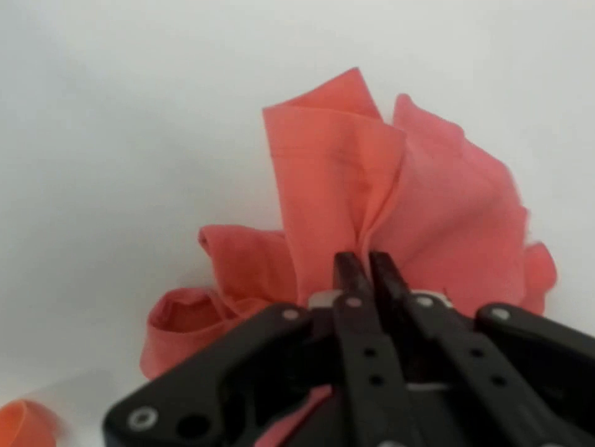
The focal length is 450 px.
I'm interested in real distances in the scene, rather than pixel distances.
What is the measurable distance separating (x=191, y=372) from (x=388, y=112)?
0.197 meters

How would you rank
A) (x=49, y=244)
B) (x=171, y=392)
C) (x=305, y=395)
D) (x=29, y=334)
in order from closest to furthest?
(x=171, y=392)
(x=305, y=395)
(x=49, y=244)
(x=29, y=334)

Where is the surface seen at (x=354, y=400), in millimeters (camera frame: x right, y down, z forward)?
(10, 32, 83)

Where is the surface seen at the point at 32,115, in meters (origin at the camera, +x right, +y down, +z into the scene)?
(-0.153, -0.062, 0.256)

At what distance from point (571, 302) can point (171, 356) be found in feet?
0.822

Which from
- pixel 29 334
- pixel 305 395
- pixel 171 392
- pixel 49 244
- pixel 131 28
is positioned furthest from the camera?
pixel 29 334

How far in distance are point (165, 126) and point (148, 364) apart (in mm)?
143

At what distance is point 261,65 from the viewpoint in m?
0.245

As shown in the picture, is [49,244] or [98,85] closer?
[98,85]

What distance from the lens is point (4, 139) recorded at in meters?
0.261

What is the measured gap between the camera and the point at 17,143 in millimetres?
262

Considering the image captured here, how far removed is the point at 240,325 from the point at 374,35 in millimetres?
183

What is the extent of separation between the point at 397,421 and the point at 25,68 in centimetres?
26.7

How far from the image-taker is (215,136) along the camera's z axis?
0.852 feet

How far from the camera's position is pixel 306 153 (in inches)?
6.74

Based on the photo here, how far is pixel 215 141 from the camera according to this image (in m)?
0.261

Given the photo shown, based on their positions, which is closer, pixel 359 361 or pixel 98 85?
pixel 359 361

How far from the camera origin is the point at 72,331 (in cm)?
31.0

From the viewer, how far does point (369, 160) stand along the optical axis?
17.1 centimetres

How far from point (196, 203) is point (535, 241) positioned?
0.677 ft

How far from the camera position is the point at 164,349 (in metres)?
0.259

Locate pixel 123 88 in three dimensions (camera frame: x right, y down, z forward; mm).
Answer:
(-97, -75, 250)
